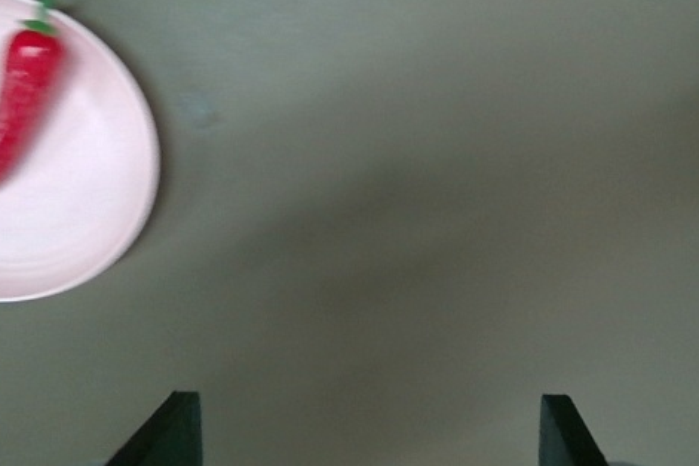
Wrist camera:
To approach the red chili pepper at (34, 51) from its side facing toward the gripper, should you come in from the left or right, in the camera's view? right
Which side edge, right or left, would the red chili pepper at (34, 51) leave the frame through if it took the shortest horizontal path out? left
